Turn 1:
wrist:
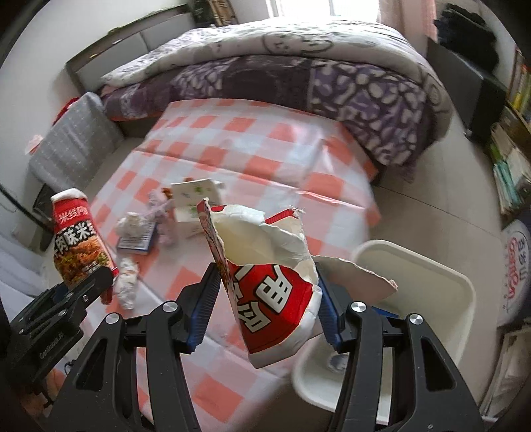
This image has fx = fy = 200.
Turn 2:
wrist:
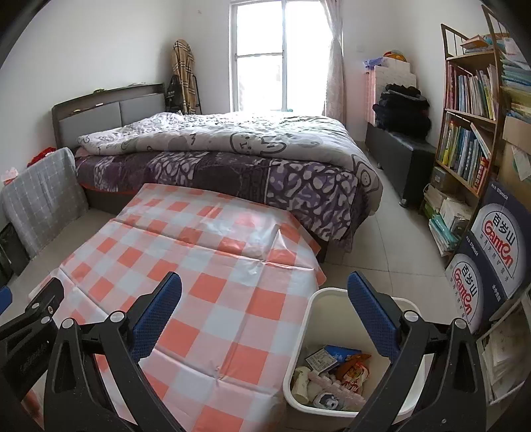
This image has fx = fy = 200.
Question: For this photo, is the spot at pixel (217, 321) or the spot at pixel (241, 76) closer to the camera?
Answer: The spot at pixel (217, 321).

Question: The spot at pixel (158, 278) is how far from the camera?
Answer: 36.8 centimetres.

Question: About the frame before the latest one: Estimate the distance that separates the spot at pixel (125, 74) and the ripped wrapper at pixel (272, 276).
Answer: 162.2 centimetres.

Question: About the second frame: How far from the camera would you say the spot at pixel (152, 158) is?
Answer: 79.3 centimetres.

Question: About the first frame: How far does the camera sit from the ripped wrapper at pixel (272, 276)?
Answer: 7.8 centimetres.

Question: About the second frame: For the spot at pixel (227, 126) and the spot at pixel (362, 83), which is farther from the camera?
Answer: The spot at pixel (362, 83).

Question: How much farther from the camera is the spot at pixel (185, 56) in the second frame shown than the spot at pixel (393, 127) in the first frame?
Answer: 168.1 centimetres.

